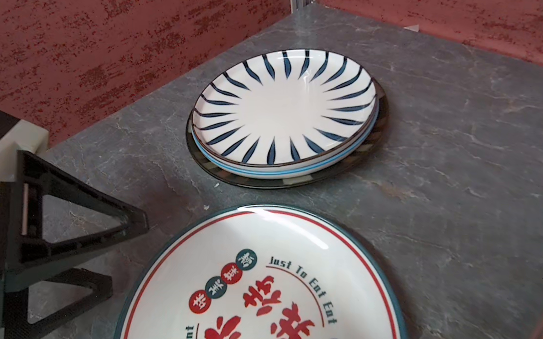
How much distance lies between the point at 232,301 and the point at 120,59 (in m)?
0.415

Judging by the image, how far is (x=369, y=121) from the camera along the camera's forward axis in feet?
1.071

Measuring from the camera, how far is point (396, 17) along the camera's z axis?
56.1cm

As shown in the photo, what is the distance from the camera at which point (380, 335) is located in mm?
216

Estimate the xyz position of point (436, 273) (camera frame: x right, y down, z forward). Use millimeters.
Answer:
(122, 73, 263)

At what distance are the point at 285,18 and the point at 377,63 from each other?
0.218m

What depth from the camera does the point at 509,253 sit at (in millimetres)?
268

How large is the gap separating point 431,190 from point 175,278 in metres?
0.237

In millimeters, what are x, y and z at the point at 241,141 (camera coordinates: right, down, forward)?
(-35, -27, 351)

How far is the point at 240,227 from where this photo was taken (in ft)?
0.938

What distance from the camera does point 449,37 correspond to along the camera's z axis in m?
0.515

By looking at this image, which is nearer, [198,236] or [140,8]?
[198,236]

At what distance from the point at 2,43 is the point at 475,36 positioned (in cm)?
62.9

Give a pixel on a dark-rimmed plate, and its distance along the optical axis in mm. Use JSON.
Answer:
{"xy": [285, 183], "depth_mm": 305}

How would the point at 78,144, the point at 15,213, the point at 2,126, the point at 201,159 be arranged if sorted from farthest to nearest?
the point at 78,144, the point at 201,159, the point at 2,126, the point at 15,213

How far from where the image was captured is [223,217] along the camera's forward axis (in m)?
0.288

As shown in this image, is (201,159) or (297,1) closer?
(201,159)

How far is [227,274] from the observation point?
0.882 feet
